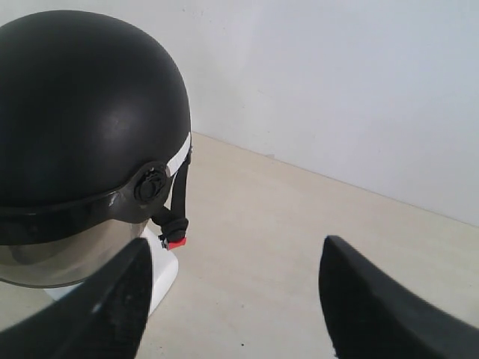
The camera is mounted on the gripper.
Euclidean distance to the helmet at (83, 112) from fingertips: 21.6 cm
